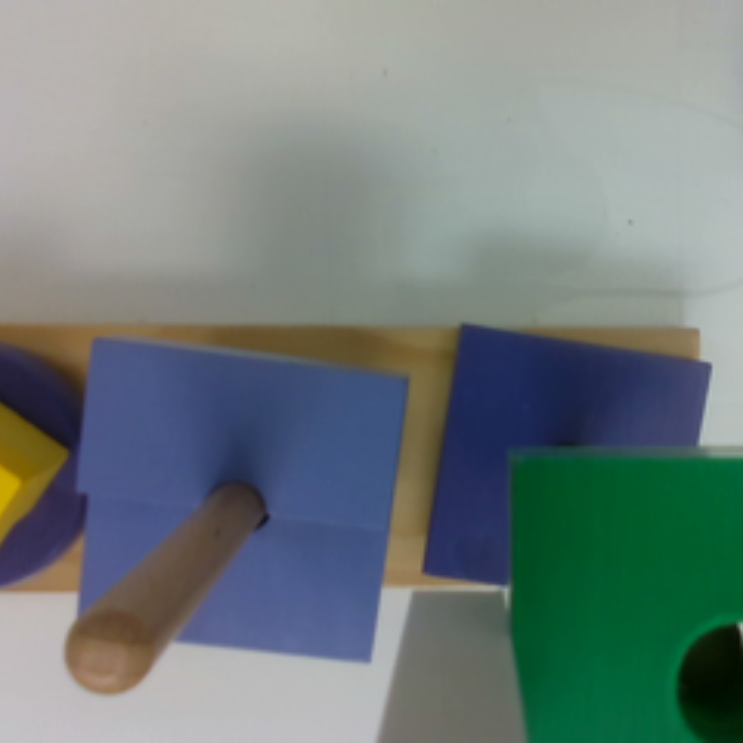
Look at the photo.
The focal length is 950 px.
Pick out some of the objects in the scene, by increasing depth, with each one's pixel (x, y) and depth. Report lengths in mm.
- blue block: [165, 425]; 229 mm
- blue block: [509, 391]; 290 mm

